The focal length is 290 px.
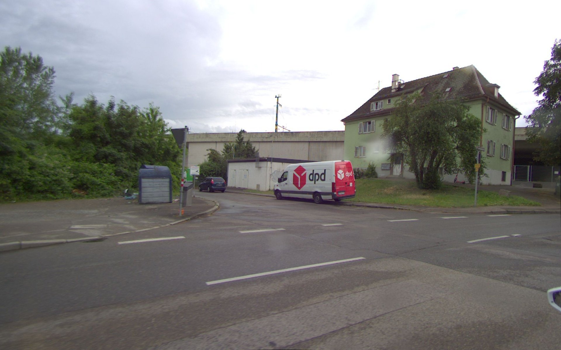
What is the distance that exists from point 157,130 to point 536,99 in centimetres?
3399

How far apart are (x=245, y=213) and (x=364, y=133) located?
90.1ft

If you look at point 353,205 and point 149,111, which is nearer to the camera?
point 353,205

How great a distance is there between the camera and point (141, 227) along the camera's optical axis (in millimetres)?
8262

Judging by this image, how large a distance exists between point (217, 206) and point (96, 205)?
518 centimetres

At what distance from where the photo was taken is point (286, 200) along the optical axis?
18.1 meters

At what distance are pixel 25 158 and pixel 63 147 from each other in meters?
4.78

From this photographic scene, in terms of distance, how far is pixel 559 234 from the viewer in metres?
7.98

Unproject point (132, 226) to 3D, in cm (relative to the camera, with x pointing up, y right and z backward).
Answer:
(-136, -434, -830)

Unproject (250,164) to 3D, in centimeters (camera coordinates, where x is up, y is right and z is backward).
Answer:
(151, -387, -3447)

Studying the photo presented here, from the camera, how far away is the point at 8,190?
1389cm

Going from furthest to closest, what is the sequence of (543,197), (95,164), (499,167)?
(499,167) > (543,197) > (95,164)

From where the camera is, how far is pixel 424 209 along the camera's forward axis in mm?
14829

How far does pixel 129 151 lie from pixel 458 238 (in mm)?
20907

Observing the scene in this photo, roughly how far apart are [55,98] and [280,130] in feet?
118

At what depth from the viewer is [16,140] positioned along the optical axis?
1463cm

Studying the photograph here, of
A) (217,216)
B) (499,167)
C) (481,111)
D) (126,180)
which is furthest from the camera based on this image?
(499,167)

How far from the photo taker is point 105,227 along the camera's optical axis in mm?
7717

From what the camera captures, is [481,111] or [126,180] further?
[481,111]

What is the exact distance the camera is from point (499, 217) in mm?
12240

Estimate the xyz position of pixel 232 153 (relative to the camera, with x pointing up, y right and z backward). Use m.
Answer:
(3.22, -7.02, -40.46)

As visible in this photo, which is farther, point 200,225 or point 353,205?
point 353,205

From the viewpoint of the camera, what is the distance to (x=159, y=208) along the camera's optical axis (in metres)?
11.2
